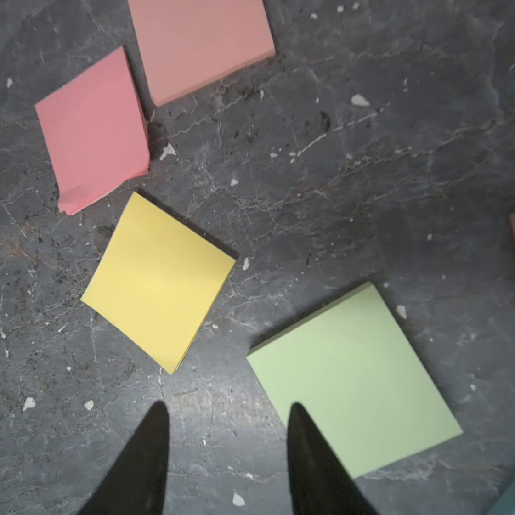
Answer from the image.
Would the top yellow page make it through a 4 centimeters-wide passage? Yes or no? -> no
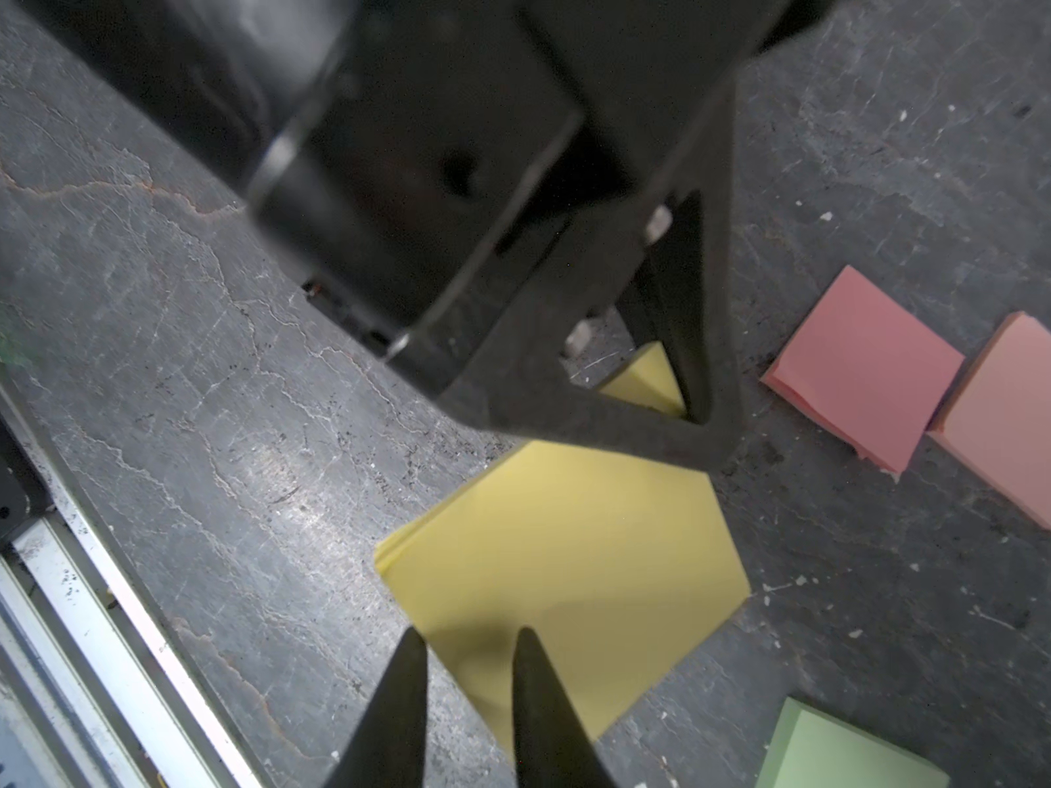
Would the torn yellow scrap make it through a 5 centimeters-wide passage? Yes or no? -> no
